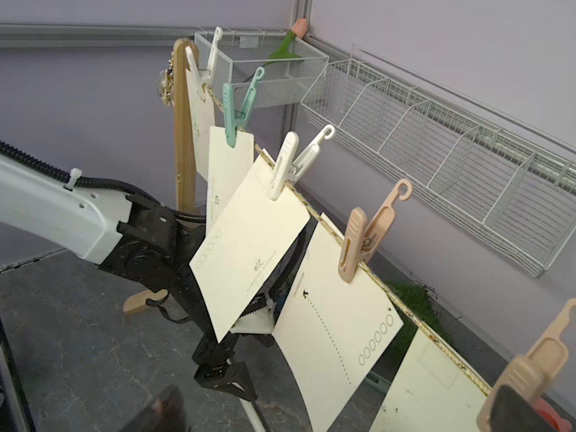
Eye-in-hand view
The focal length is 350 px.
Quick sanity check: is the beige clothespin at [361, 242] closer than 20 cm to the end effector tips?
(A) No (B) Yes
Answer:
(B) Yes
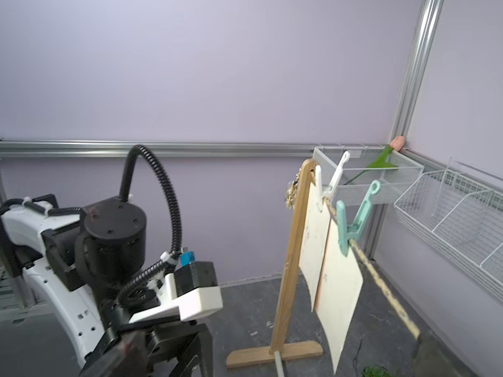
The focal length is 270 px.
Quick sanity check: is the white clothespin at [329, 191] closer than 12 cm to the end effector tips?
(A) Yes (B) No
Answer:
(B) No
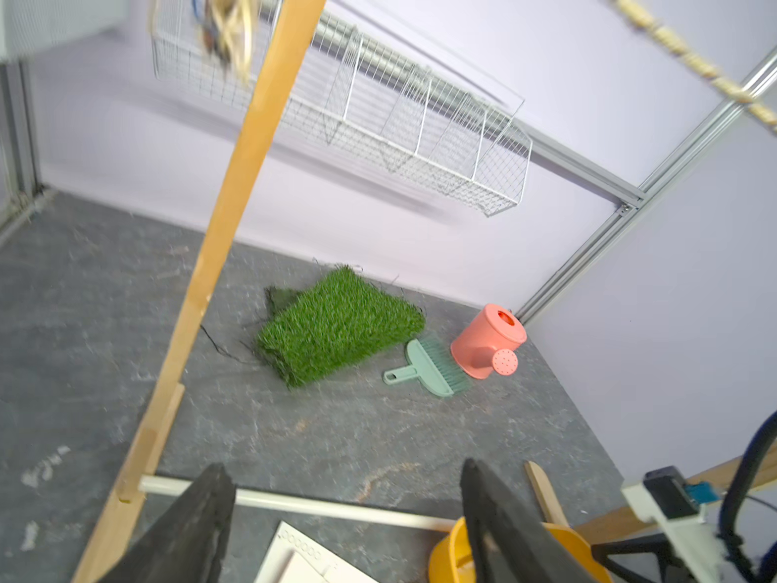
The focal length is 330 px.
Quick sanity check: is the white rod at [163, 486] closer than 20 cm to the end effector tips?
(A) No (B) Yes
Answer:
(A) No
